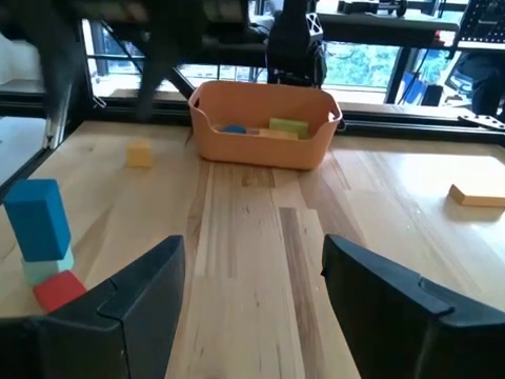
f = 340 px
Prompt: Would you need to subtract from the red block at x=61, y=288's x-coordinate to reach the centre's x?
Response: No

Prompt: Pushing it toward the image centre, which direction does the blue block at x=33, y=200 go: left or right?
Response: Right

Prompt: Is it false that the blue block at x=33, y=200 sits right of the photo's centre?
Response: Yes

